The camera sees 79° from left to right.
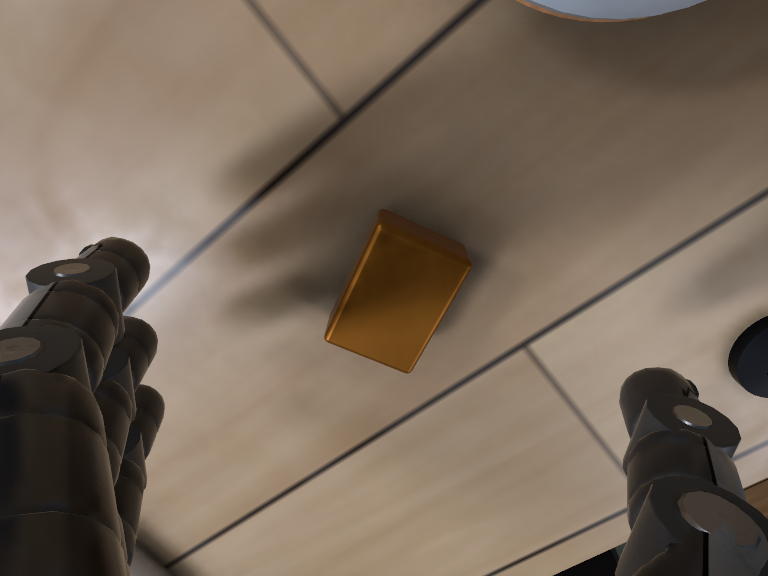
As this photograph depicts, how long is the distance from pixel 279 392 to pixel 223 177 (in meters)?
0.08

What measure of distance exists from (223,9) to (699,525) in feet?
0.52

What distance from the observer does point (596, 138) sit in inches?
5.55

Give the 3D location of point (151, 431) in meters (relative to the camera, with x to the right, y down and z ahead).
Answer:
(-0.065, 0.040, 0.130)

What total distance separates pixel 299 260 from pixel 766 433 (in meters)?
0.20

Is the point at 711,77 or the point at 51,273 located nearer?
the point at 51,273

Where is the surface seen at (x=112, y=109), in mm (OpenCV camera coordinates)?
(-82, -54, 140)

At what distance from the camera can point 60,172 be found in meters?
0.15

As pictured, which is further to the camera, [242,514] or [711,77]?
[242,514]

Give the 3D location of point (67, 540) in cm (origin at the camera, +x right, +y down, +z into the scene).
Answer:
(-3.0, 2.4, 4.4)

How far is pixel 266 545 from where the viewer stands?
0.22m

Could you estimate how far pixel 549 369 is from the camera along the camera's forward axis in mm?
175

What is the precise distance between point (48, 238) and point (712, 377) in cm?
24.3

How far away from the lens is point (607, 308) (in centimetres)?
16.4

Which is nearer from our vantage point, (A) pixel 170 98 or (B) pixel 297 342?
(A) pixel 170 98

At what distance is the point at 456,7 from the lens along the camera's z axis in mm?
128

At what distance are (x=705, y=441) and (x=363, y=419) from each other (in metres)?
0.12

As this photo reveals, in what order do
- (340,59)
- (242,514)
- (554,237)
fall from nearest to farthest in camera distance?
(340,59), (554,237), (242,514)

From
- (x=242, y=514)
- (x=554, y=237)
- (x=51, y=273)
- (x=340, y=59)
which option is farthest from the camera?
(x=242, y=514)

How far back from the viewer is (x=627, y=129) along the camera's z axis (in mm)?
140

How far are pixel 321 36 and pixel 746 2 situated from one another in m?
0.12

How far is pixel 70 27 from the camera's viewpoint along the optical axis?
13.1cm

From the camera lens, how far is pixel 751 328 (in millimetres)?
165
